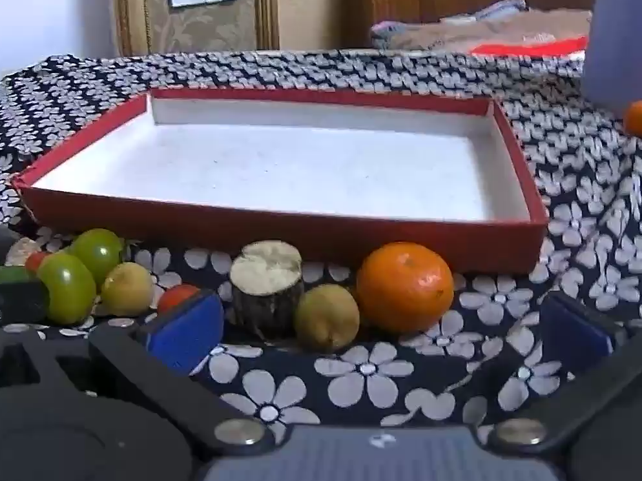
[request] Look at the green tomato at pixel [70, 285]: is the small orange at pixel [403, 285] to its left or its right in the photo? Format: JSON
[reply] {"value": "right"}
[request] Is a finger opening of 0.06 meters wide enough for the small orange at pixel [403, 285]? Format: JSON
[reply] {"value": true}
